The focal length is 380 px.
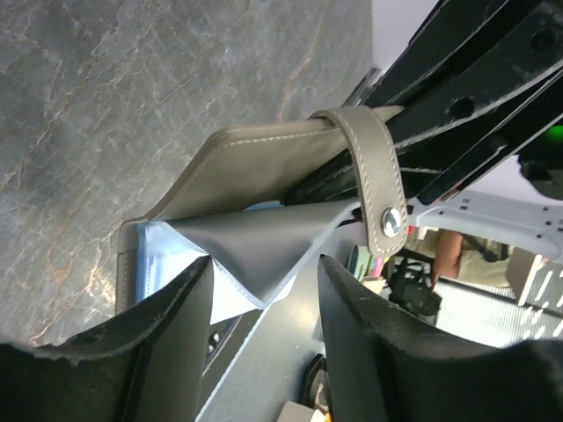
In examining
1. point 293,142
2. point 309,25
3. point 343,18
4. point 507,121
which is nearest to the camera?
point 293,142

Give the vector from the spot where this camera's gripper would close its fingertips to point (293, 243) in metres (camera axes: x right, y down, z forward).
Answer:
(0.011, -0.007, -0.003)

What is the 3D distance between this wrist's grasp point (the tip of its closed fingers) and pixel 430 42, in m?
0.112

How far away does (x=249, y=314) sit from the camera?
0.506m

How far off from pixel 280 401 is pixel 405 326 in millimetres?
695

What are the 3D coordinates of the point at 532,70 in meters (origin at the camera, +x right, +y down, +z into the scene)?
(0.092, -0.051, 0.141)

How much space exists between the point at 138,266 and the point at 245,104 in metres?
0.284

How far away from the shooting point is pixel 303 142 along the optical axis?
0.408 ft

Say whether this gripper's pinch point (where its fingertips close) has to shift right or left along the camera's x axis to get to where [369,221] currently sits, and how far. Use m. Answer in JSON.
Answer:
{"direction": "right", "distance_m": 0.035}

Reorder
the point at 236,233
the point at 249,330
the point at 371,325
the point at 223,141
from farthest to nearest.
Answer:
the point at 249,330 → the point at 236,233 → the point at 223,141 → the point at 371,325

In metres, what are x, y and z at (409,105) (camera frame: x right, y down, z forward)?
(0.055, -0.045, 0.164)

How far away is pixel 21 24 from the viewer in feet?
0.667

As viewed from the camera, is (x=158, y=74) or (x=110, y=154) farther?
(x=158, y=74)

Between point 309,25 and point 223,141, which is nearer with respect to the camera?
point 223,141

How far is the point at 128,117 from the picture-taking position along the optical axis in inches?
10.92

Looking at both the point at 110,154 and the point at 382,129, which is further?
the point at 110,154

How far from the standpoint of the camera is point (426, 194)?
0.205 m

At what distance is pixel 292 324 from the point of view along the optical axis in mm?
662

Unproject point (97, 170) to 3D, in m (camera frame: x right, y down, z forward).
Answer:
(-0.130, -0.029, 0.265)

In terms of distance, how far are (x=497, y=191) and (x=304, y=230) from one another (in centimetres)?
45.5

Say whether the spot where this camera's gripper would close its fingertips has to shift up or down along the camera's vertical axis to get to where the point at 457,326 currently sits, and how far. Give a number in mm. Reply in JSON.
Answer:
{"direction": "down", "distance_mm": 1164}

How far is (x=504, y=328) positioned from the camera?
3965 mm

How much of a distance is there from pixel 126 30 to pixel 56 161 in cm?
10.2

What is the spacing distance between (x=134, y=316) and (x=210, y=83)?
0.298 meters

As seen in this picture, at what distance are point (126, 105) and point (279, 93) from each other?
0.219 m

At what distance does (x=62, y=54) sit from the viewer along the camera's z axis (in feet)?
0.740

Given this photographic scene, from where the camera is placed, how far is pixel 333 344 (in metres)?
0.109
